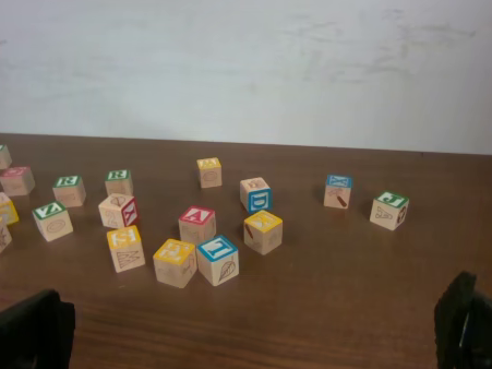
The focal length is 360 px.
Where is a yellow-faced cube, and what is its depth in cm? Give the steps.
Location: (122, 238)
Edges: (121, 228), (131, 267)
Size in the image = sqrt((131 - 121)**2 + (267 - 228)**2) = 40 px
Actual size ~ 4.1 cm
Depth = focal length * actual size / size in the image = 360 * 4.1 / 40 = 36.9 cm
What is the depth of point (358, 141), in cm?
61.5
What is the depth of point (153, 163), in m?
0.584
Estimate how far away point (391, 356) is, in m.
0.270
